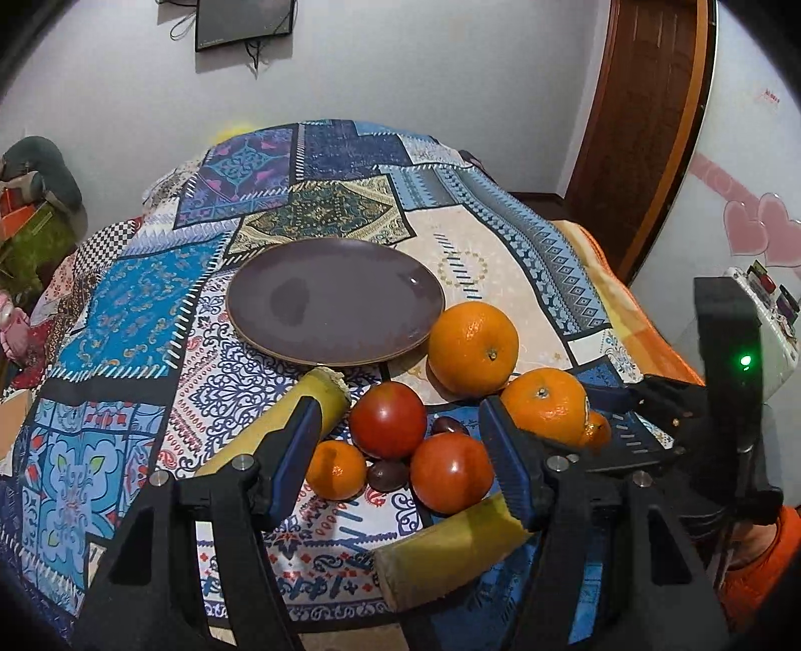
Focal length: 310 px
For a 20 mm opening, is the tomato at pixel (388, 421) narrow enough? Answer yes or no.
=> No.
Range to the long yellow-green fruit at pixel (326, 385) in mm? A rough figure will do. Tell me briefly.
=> About 178 mm from the camera.
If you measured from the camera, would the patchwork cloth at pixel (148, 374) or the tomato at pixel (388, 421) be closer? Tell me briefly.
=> The tomato, it seems.
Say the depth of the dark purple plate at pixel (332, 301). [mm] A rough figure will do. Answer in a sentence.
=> That's 274 mm.
